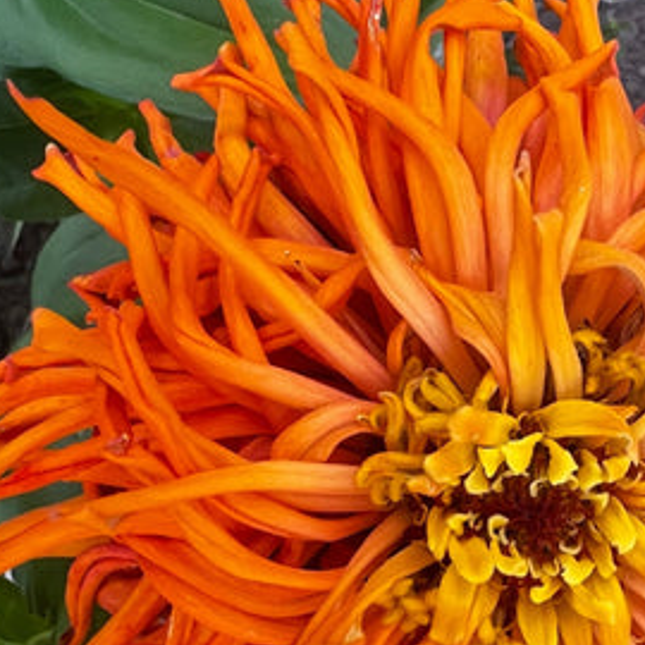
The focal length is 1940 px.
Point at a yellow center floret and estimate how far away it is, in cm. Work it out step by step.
Pixel: (524, 512)
Edge pixels: (404, 371), (629, 636)
Apparent size = √((629 - 404)² + (636 - 371)²) = 348 px
True size ≈ 3.0 cm
Depth = focal length · true size / apparent size = 1940 · 3.0 / 348 = 16.7 cm
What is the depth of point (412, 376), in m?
0.171
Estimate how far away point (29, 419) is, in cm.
17.2
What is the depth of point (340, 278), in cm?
16.9
